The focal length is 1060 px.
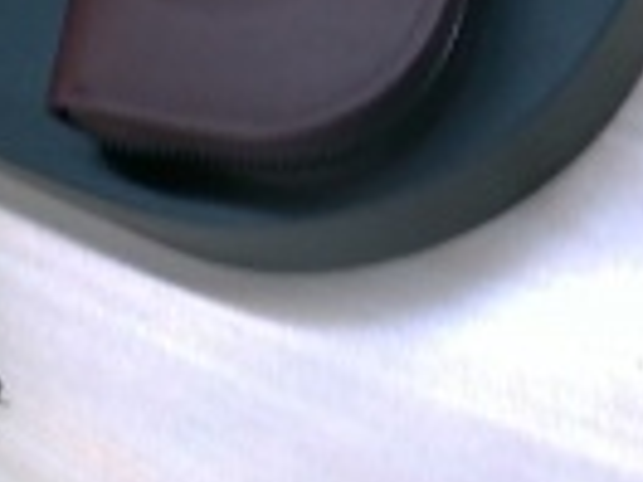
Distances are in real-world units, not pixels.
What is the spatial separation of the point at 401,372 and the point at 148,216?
2.16 inches

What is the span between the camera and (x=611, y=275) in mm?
191

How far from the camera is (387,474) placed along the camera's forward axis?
19.2 centimetres

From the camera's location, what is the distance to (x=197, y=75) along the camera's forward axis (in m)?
0.203

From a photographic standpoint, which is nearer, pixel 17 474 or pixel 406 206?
pixel 406 206

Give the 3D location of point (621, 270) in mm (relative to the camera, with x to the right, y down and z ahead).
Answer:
(53, 5, 190)

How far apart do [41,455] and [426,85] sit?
106 mm

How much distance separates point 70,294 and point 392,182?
0.073m

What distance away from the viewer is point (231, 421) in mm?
204

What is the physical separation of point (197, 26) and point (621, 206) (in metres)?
0.087

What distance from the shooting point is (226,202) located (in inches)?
8.57

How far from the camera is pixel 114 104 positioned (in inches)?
8.16

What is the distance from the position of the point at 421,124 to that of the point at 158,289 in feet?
0.208

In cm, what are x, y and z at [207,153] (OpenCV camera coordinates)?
(-2.2, -1.7, 20.5)

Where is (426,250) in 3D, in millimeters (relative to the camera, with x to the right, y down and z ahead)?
(20, 2, 203)

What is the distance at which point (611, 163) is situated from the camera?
0.197m

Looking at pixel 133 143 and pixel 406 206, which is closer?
pixel 406 206

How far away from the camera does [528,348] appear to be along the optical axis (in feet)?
0.627

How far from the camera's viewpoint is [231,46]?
20.2cm

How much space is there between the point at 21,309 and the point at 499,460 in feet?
0.348
